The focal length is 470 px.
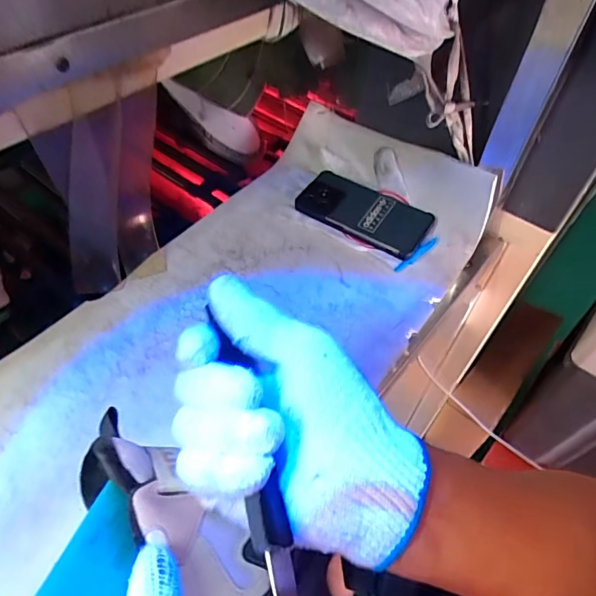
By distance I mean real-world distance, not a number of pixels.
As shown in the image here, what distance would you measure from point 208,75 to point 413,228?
0.39m

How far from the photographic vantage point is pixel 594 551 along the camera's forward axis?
267 mm

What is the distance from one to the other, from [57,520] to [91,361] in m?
0.14

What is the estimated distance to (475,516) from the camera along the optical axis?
25.0 cm

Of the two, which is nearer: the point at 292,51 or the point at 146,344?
the point at 146,344

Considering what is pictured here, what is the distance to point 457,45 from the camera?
0.43 metres

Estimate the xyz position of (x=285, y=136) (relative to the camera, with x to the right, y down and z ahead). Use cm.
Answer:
(-2.2, -28.7, 82.6)

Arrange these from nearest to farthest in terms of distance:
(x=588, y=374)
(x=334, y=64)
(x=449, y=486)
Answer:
(x=449, y=486)
(x=334, y=64)
(x=588, y=374)

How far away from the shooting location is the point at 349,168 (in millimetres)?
639

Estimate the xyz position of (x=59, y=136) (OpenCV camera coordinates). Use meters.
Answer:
(-0.197, -0.134, 0.386)

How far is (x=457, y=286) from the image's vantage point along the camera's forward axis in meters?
0.56

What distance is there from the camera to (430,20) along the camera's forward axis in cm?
37.6

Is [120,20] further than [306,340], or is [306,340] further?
[120,20]

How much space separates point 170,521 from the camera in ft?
0.75

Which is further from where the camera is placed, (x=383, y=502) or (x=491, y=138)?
(x=491, y=138)

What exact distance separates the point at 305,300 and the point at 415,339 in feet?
0.42

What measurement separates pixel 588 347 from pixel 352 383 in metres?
0.69

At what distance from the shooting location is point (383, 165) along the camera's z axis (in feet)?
2.05

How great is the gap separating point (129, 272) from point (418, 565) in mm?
413

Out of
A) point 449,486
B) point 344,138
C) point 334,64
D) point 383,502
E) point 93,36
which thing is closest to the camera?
point 383,502

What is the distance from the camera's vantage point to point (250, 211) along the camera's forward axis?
1.989 feet

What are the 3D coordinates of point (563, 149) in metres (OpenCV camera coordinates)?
(0.299, -0.167, 0.525)

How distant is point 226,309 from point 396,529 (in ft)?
0.45
